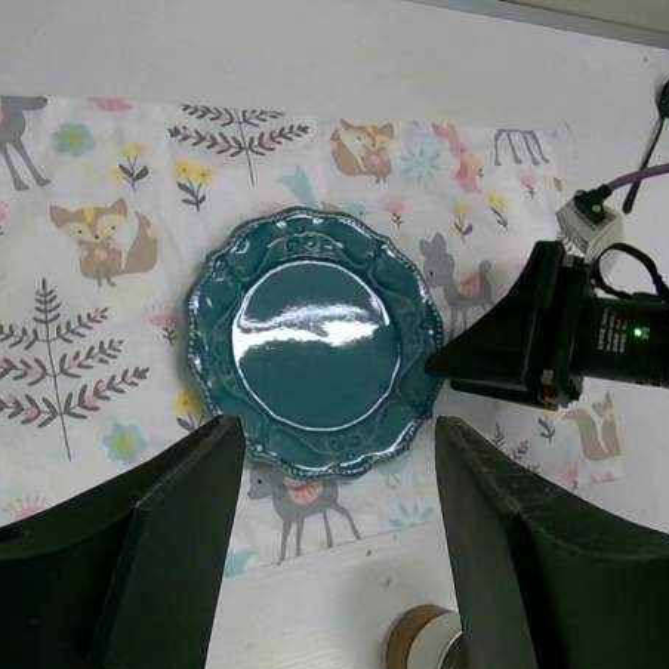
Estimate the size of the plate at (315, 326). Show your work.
Real size ≈ 20.0 cm
Edge pixels: (260, 219), (370, 467)
Size in the image = √((370 − 260)² + (467 − 219)²) = 271 px
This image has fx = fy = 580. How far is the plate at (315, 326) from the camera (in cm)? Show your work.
Depth = focal length × real size ÷ size in the image = 580 × 20.0 ÷ 271 = 42.8 cm
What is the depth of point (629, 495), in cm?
54.9
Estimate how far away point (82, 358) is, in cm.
37.8
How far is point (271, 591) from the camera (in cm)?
40.4
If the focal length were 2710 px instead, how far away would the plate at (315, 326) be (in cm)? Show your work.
Depth = focal length × real size ÷ size in the image = 2710 × 20.0 ÷ 271 = 200.0 cm
